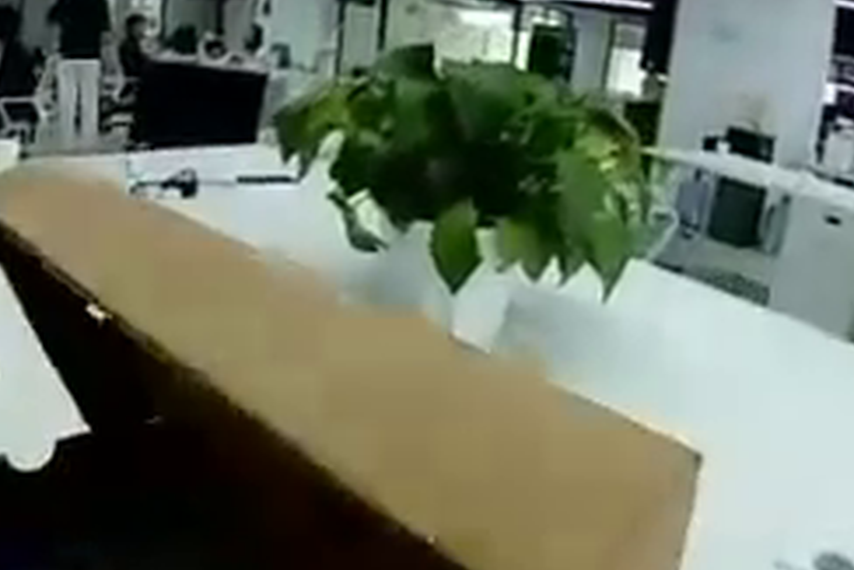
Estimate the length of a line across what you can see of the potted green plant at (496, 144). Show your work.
True size ≈ 22.1 cm
Endpoints: (400, 254), (553, 81)
Size in the image = √((553 - 400)² + (254 - 81)²) = 231 px
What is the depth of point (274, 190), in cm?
136.2
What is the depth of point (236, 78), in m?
2.900
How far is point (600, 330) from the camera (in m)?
0.840
